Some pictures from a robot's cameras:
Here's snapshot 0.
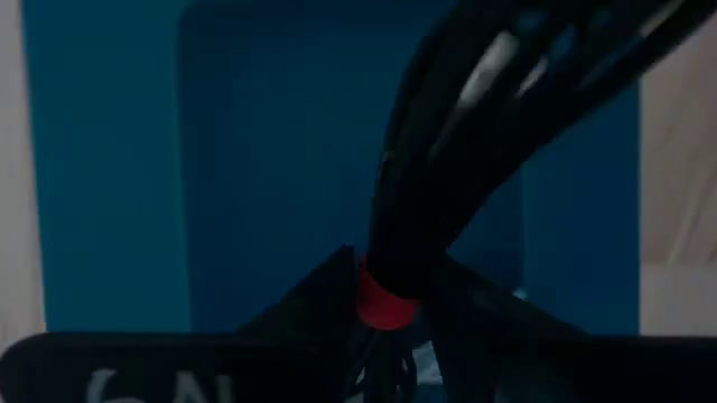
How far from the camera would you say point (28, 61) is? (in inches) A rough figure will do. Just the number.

4

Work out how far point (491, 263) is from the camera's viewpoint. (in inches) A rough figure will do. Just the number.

6

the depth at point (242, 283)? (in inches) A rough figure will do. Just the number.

7

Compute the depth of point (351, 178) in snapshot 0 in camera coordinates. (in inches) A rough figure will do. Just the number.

6

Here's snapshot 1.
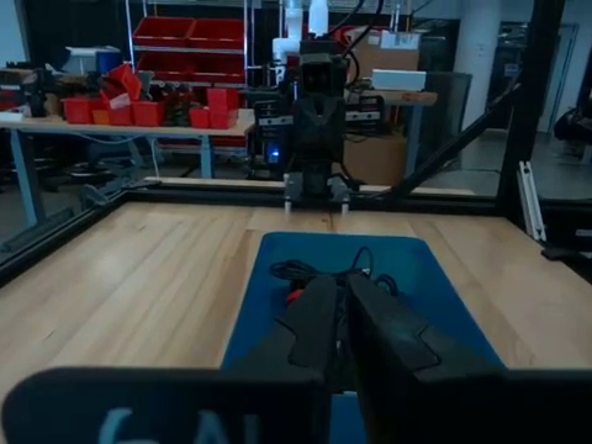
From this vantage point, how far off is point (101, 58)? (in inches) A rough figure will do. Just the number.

144

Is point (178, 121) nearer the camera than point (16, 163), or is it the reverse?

point (178, 121)

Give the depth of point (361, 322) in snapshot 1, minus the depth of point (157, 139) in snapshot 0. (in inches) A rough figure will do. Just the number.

-3

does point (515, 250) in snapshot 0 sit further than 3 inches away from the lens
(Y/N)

Y

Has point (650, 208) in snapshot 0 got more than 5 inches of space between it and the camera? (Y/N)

Y

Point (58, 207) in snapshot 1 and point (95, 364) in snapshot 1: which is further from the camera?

point (58, 207) in snapshot 1

